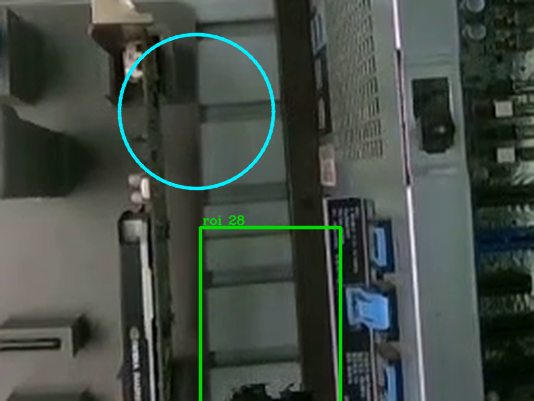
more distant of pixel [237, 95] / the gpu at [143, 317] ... Pixel [237, 95].
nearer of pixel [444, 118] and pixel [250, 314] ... Pixel [444, 118].
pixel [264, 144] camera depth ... 14.4 inches.
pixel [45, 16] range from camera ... 13.9 inches.
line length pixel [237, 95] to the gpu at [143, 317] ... 5.1 inches.
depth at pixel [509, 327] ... 14.0 inches.
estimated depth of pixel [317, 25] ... 12.9 inches.
